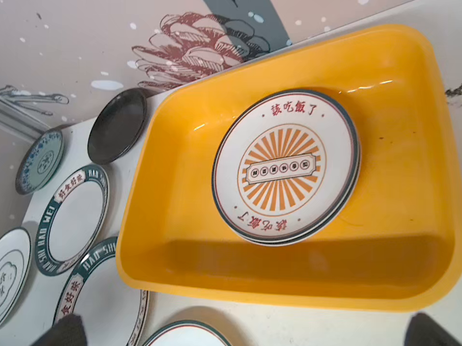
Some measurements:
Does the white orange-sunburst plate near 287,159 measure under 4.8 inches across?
No.
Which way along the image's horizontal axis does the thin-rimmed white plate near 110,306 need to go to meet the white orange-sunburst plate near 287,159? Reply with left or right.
right
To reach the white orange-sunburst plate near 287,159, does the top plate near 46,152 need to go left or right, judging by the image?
right
